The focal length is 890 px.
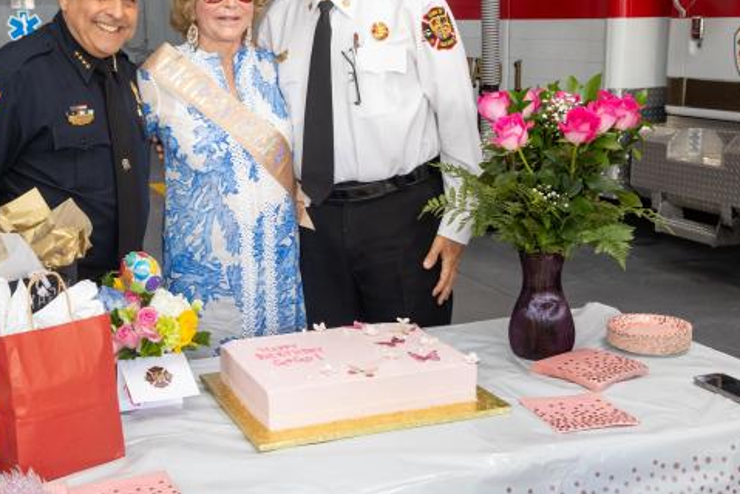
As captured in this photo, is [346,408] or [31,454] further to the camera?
[346,408]

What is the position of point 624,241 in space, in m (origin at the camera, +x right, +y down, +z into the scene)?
(0.46, -0.01, 1.74)

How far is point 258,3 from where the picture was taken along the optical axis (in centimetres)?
214

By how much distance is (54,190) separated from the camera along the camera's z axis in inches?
75.4

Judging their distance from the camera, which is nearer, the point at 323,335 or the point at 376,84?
the point at 323,335

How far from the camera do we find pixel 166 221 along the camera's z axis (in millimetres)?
2168

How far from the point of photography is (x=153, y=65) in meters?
2.05

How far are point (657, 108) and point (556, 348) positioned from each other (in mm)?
3334

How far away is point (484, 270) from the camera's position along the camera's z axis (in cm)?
538

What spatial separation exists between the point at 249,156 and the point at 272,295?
345 millimetres

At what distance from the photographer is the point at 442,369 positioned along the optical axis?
1.56m

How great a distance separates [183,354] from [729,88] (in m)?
3.60

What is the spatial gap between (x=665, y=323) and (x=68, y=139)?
51.8 inches

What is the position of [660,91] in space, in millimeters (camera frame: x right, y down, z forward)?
(1465, -804, 4851)

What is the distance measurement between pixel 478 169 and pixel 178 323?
1021 mm

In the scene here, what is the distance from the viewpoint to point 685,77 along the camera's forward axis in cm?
470

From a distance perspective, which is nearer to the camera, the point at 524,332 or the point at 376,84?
the point at 524,332

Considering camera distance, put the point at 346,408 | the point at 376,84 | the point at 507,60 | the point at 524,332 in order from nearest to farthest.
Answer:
the point at 346,408, the point at 524,332, the point at 376,84, the point at 507,60

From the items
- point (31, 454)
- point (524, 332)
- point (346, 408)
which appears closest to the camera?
point (31, 454)

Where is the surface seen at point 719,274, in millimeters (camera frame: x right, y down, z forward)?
(1854, 138, 5200)

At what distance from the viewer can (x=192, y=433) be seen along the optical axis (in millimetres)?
1477

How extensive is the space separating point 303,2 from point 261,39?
0.17 meters

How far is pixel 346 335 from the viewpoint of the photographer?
172 centimetres
